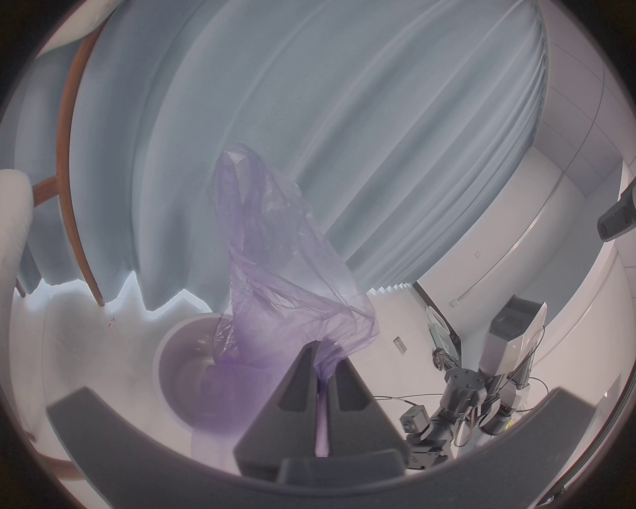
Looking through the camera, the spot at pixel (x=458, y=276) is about 182.4 centimeters away.
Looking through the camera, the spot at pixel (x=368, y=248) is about 74.0 centimeters away.
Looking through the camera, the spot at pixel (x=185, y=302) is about 45.5 centimeters away.
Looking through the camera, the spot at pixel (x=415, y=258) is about 124.5 centimeters away.
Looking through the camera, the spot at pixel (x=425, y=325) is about 154.8 centimeters away.
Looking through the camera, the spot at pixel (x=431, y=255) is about 150.0 centimeters away.
